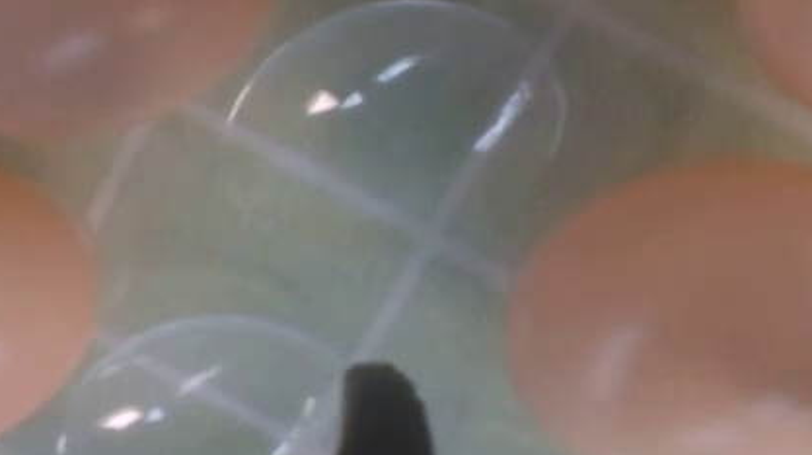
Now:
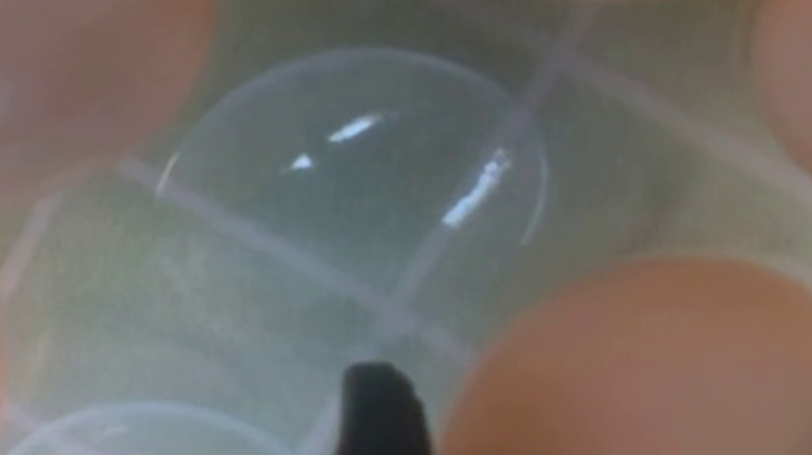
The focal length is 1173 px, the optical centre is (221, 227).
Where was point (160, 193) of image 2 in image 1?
[227, 132]
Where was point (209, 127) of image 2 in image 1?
[270, 73]
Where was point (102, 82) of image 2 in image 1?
[184, 25]
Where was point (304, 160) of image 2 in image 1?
[355, 98]
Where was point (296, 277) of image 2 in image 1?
[347, 204]
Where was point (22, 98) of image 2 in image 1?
[119, 38]
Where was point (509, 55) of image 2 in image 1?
[531, 4]
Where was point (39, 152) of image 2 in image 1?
[133, 84]
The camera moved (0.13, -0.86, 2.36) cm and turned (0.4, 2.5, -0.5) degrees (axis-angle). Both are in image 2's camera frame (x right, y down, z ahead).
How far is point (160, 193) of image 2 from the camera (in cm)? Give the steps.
Match in image 1: (227, 132)
Lens distortion: small
Corrected for the turn = (227, 132) rotated by (-0.4, -2.5, 0.5) degrees = (177, 140)
Disparity in y = 140 - 193 = -53 px
Pixels from centre = 140 - 227 = -87 px
Depth = (focal length * move down - pixels from centre * move ahead) / disparity = (1173 * (-0.86) - (-87) * 2.36) / (-53) = (-1008.78 - (-205.32)) / (-53) = -803.46 / (-53) = 15.2 cm
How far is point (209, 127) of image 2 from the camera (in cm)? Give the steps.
Match in image 1: (270, 73)
Lens distortion: small
Corrected for the turn = (270, 73) rotated by (-0.4, -2.5, 0.5) degrees = (220, 82)
Disparity in y = 82 - 127 = -45 px
Pixels from centre = 82 - 227 = -145 px
Depth = (focal length * move down - pixels from centre * move ahead) / disparity = (1173 * (-0.86) - (-145) * 2.36) / (-45) = (-1008.78 - (-342.2)) / (-45) = -666.58 / (-45) = 14.8 cm
